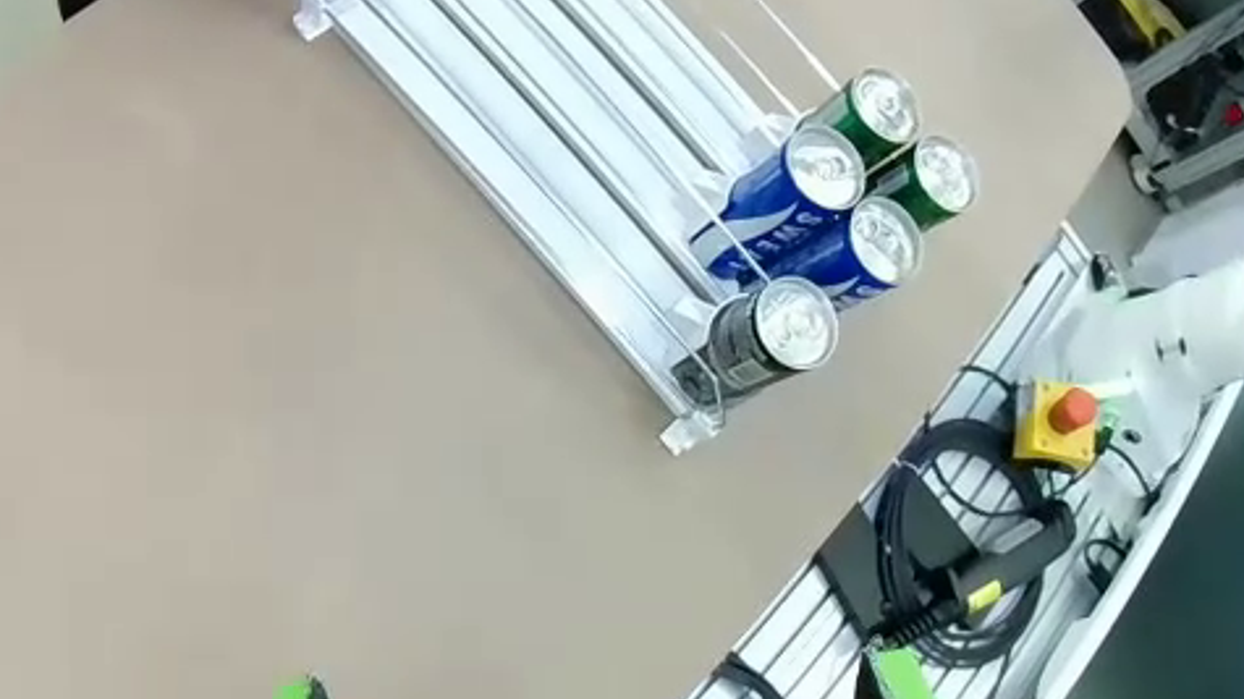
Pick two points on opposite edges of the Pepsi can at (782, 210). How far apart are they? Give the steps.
Physical span ≈ 4.9 cm
Edges: (750, 171), (803, 236)
Span in pixels = √((803 − 750)² + (236 − 171)²) = 84 px
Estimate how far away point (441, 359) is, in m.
0.57
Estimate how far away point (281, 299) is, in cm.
54.8
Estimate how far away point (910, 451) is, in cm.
81.9
